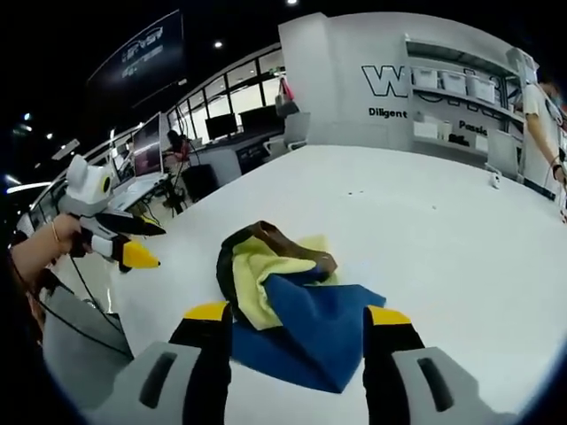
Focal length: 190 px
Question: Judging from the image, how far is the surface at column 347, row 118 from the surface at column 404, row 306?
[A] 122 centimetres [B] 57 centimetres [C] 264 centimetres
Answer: [C]

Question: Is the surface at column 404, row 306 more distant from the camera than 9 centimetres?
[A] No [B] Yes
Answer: [B]

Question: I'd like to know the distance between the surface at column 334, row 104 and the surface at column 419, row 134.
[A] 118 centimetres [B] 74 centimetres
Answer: [A]

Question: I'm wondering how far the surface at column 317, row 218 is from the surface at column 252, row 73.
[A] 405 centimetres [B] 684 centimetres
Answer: [A]

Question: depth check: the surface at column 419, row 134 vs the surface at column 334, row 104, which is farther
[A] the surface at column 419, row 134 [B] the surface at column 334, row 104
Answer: [B]

